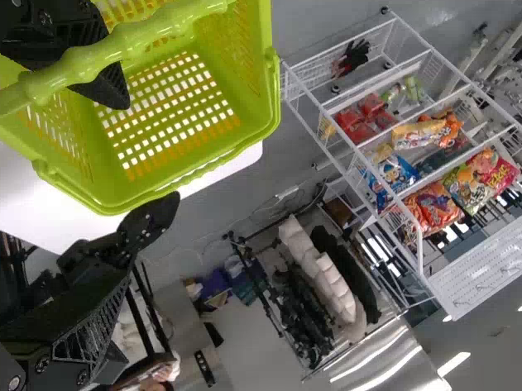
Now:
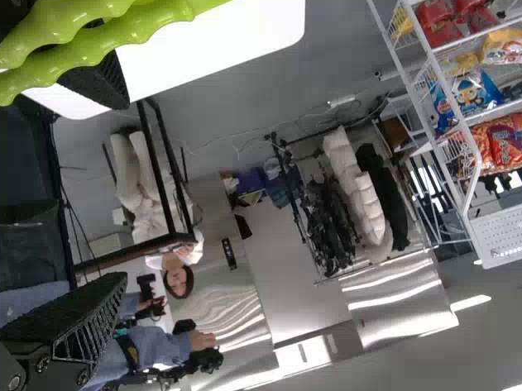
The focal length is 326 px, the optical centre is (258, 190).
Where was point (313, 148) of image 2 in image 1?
[271, 239]
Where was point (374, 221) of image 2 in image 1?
[343, 299]
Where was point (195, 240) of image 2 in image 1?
[174, 358]
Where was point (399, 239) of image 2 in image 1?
[371, 311]
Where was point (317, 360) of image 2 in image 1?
out of view
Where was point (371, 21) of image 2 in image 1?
[299, 126]
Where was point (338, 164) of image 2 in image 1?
[297, 250]
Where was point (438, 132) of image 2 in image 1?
[379, 208]
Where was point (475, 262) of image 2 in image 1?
[444, 319]
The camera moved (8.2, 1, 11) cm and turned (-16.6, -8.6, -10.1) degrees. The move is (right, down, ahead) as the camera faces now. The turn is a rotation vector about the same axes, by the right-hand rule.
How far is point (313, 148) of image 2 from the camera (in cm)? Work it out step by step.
Match in image 1: (271, 239)
Lens distortion: small
With the camera's turn undone = (271, 239) rotated by (16.6, 8.6, 10.1) degrees = (320, 150)
Disparity in x = 320 - 313 = 7 px, too small to triangulate
Depth by eye ≈ 363.7 cm
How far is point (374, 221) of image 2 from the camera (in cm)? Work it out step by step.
Match in image 1: (343, 299)
Lens distortion: small
With the camera's turn undone = (343, 299) rotated by (16.6, 8.6, 10.1) degrees = (379, 221)
Disparity in x = 379 - 374 = 5 px, too small to triangulate
Depth by eye ≈ 296.9 cm
